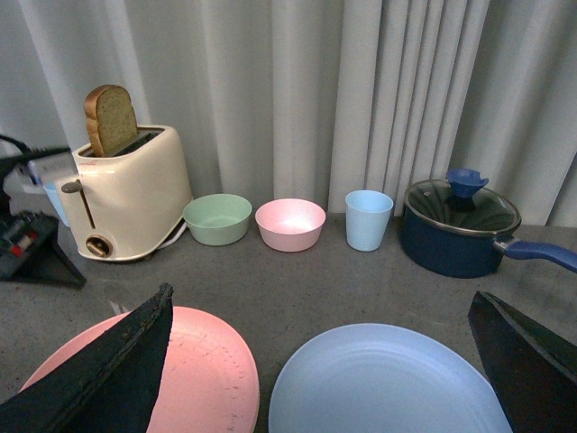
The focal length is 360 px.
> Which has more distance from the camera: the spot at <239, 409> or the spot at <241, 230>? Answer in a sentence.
Of the two, the spot at <241, 230> and the spot at <239, 409>, the farther is the spot at <241, 230>.
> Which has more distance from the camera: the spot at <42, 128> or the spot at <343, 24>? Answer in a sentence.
Of the two, the spot at <343, 24> and the spot at <42, 128>, the farther is the spot at <42, 128>.
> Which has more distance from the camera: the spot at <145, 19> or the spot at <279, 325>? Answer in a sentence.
Of the two, the spot at <279, 325> and the spot at <145, 19>, the farther is the spot at <145, 19>.
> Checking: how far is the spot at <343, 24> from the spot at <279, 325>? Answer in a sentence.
The straight-line distance between the spot at <343, 24> and the spot at <279, 325> is 42.8 cm.
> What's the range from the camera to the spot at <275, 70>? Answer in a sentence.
From the lens, the spot at <275, 70> is about 56.0 cm away.
